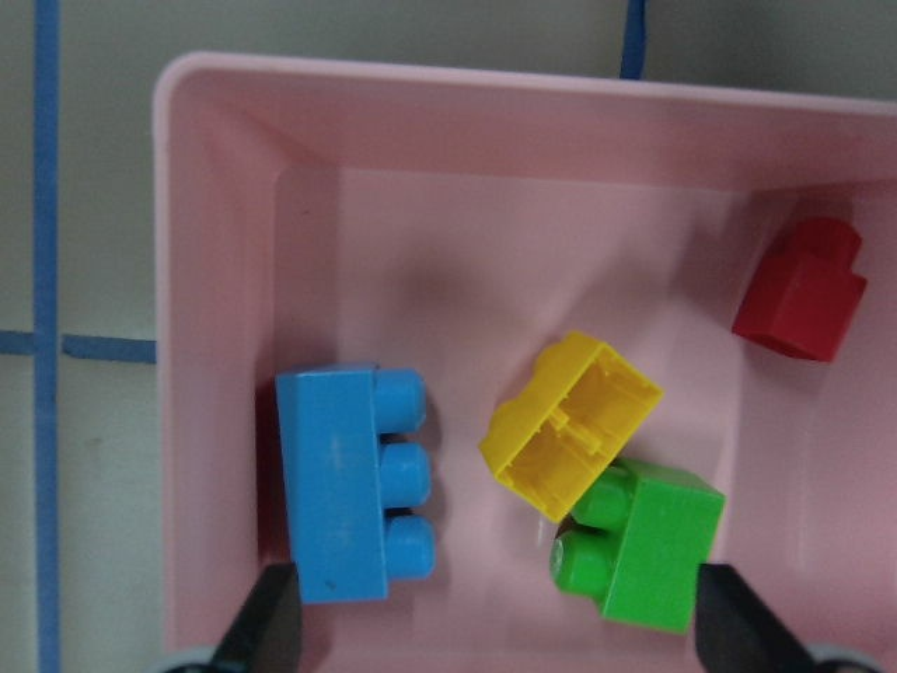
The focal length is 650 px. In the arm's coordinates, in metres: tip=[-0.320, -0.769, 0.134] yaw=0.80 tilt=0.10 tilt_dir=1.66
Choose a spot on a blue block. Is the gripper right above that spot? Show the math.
Blue block: at (344, 476)
Spot straight below the gripper: (461, 449)
Error right in the image ≈ -0.050 m
Error up in the image ≈ -0.001 m
Image right, in the arm's axes = (cos(yaw), sin(yaw)) = (cos(0.80), sin(0.80)) = (0.697, 0.717)
Image up, in the arm's axes = (-sin(yaw), cos(yaw)) = (-0.717, 0.697)
Move = error right × image right + error up × image up = -0.050 × (0.697, 0.717) + (-0.001) × (-0.717, 0.697) = (-0.034, -0.037) m
New position = tip + move = (-0.320, -0.769) + (-0.034, -0.037) = (-0.354, -0.806) m
Length of the move = √((-0.034)² + (-0.037)²) = 0.050 m
Lined up (within 0.02 m)? 0.050 ≥ 0.02, so no
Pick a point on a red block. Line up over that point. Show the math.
Red block: at (805, 290)
Spot straight below the gripper: (461, 449)
Error right in the image ≈ 0.146 m
Error up in the image ≈ 0.071 m
Image right, in the arm's axes = (cos(yaw), sin(yaw)) = (cos(0.80), sin(0.80)) = (0.697, 0.717)
Image up, in the arm's axes = (-sin(yaw), cos(yaw)) = (-0.717, 0.697)
Move = error right × image right + error up × image up = 0.146 × (0.697, 0.717) + 0.071 × (-0.717, 0.697) = (0.051, 0.154) m
New position = tip + move = (-0.320, -0.769) + (0.051, 0.154) = (-0.269, -0.615) m
Length of the move = √(0.051² + 0.154²) = 0.162 m
Lined up before the move (within 0.02 m)? 0.162 ≥ 0.02, so no
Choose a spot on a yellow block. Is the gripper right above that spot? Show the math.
Yellow block: at (552, 438)
Spot straight below the gripper: (461, 449)
Error right in the image ≈ 0.037 m
Error up in the image ≈ 0.011 m
Image right, in the arm's axes = (cos(yaw), sin(yaw)) = (cos(0.80), sin(0.80)) = (0.697, 0.717)
Image up, in the arm's axes = (-sin(yaw), cos(yaw)) = (-0.717, 0.697)
Move = error right × image right + error up × image up = 0.037 × (0.697, 0.717) + 0.011 × (-0.717, 0.697) = (0.018, 0.034) m
New position = tip + move = (-0.320, -0.769) + (0.018, 0.034) = (-0.302, -0.735) m
Length of the move = √(0.018² + 0.034²) = 0.038 m
Lined up (within 0.02 m)? 0.038 ≥ 0.02, so no
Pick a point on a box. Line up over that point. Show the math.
Box: at (435, 220)
Spot straight below the gripper: (461, 449)
Error right in the image ≈ -0.010 m
Error up in the image ≈ 0.106 m
Image right, in the arm's axes = (cos(yaw), sin(yaw)) = (cos(0.80), sin(0.80)) = (0.697, 0.717)
Image up, in the arm's axes = (-sin(yaw), cos(yaw)) = (-0.717, 0.697)
Move = error right × image right + error up × image up = -0.010 × (0.697, 0.717) + 0.106 × (-0.717, 0.697) = (-0.083, 0.067) m
New position = tip + move = (-0.320, -0.769) + (-0.083, 0.067) = (-0.403, -0.702) m
Length of the move = √((-0.083)² + 0.067²) = 0.107 m
Lined up before the move (within 0.02 m)? 0.107 ≥ 0.02, so no
